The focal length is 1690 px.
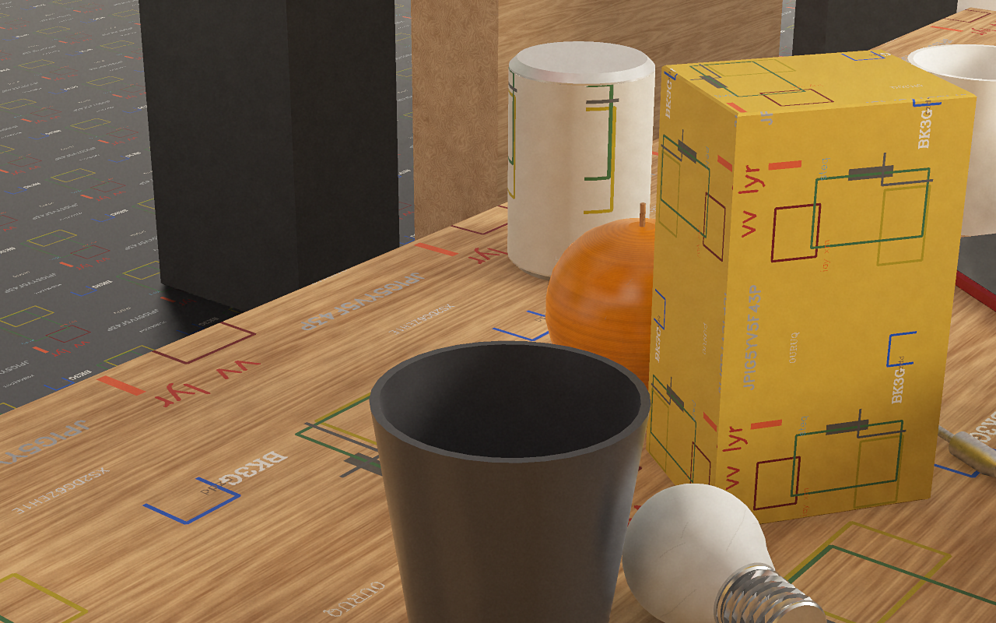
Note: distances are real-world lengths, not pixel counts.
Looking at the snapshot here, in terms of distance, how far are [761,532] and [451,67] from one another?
140.1 centimetres

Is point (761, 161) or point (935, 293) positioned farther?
point (935, 293)

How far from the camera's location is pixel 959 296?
851 millimetres

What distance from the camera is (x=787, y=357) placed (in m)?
0.61

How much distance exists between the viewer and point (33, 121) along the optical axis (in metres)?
3.88

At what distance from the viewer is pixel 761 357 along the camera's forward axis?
61.0 cm

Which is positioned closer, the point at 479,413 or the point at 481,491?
the point at 481,491

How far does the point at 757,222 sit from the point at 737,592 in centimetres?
13.2

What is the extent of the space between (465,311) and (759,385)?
0.24m

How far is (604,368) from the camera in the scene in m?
0.54

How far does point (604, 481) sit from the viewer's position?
0.49 m

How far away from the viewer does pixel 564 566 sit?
1.646 feet

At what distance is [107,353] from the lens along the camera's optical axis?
267.6 centimetres

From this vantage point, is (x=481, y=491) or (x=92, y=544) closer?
(x=481, y=491)

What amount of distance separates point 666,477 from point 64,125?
3374 mm

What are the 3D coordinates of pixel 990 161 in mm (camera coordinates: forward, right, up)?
(915, 267, 81)

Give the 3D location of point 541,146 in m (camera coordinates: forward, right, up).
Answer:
(0.839, 0.021, 0.082)
